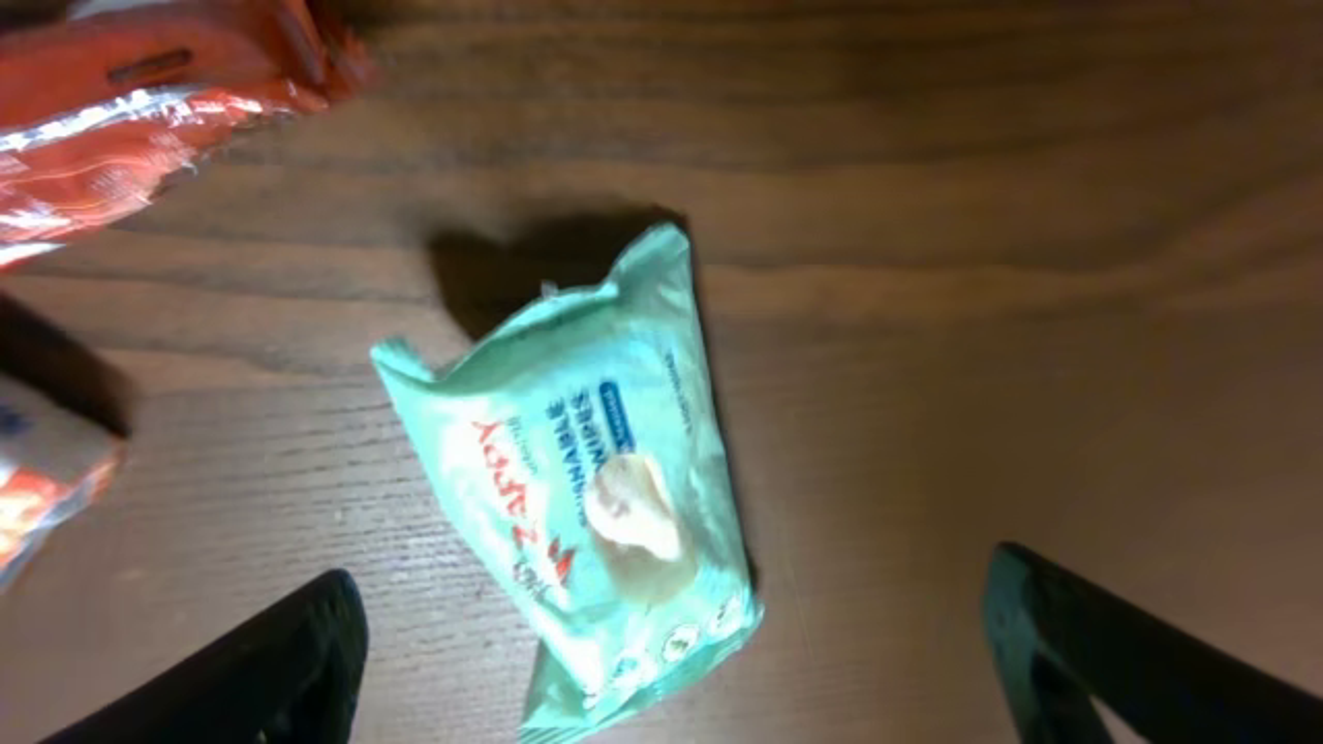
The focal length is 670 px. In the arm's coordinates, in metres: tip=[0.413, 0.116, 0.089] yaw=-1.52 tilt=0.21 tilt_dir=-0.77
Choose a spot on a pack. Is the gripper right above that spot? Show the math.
Pack: pixel (579, 507)
Where the gripper would land: (616, 456)
Offset right in the image ≈ -0.009 m
Offset up in the image ≈ -0.011 m
Image right, in the arm's axes = (cos(yaw), sin(yaw)) = (cos(-1.52), sin(-1.52)) = (0.051, -0.999)
Image up, in the arm's axes = (-sin(yaw), cos(yaw)) = (0.999, 0.051)
Move = offset right × image right + offset up × image up = -0.009 × (0.051, -0.999) + (-0.011) × (0.999, 0.051) = (-0.011, 0.008) m
Goal = tip + move = (0.413, 0.116) + (-0.011, 0.008) = (0.402, 0.124) m
Distance to move = √((-0.011)² + 0.008²) = 0.014 m
Lined up (within 0.02 m)? 0.014 < 0.02, so yes
